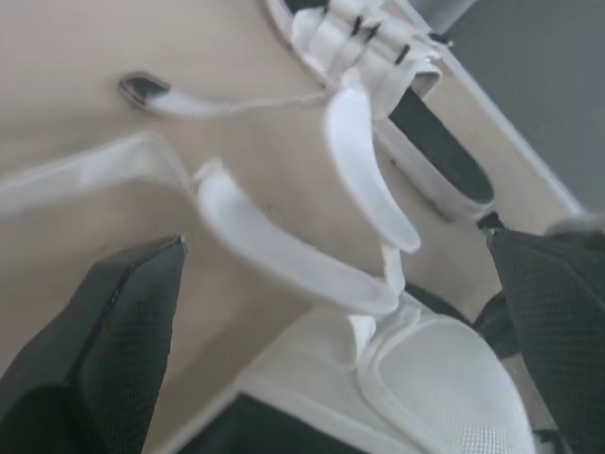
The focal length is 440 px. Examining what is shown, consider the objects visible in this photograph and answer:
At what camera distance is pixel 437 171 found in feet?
1.117

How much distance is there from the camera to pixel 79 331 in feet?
0.198

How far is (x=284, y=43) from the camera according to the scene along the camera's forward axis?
37.2 centimetres

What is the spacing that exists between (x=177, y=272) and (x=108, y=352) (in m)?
0.033

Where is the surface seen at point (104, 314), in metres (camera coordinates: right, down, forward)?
(-0.028, 0.013, 0.063)

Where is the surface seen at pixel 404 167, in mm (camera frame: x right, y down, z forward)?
(81, -47, 348)

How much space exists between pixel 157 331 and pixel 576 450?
7.5 centimetres

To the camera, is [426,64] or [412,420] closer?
[412,420]

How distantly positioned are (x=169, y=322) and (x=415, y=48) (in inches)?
11.96

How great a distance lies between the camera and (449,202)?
0.348 meters

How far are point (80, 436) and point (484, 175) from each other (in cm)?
39.2

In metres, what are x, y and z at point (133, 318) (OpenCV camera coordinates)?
(-0.027, 0.015, 0.071)

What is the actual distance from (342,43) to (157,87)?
0.532ft

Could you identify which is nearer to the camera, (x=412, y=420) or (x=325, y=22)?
(x=412, y=420)

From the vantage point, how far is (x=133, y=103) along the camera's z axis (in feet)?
0.695

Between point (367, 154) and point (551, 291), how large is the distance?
94 millimetres

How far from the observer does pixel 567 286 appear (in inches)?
2.86

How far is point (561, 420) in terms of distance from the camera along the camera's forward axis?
75 millimetres

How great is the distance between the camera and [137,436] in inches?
2.79

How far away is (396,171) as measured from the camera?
0.360 meters
